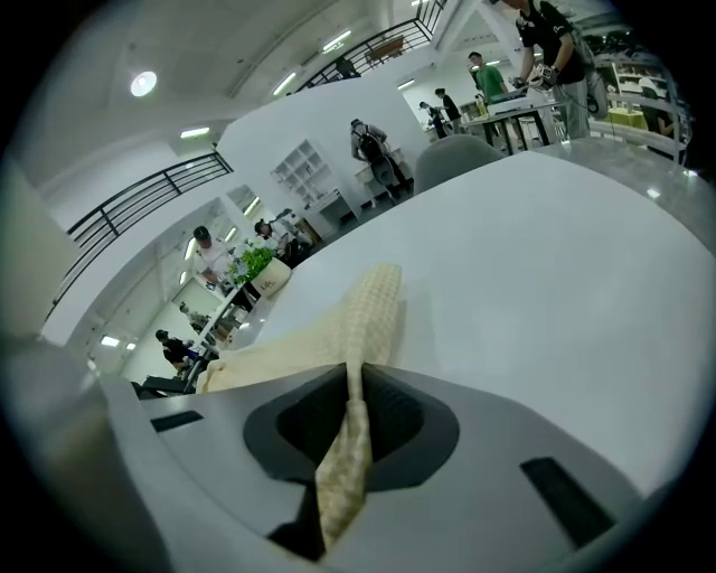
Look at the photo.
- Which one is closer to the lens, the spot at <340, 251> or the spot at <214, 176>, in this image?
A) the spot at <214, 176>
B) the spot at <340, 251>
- B
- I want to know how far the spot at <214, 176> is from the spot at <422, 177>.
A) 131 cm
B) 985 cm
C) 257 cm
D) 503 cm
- D
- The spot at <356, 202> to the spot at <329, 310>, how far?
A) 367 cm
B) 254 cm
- A
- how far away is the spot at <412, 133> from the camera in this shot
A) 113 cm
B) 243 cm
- B
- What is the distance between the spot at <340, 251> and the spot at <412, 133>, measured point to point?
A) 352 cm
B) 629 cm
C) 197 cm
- A
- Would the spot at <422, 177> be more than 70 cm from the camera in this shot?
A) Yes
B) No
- B
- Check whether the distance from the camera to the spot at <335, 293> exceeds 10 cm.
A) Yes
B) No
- A
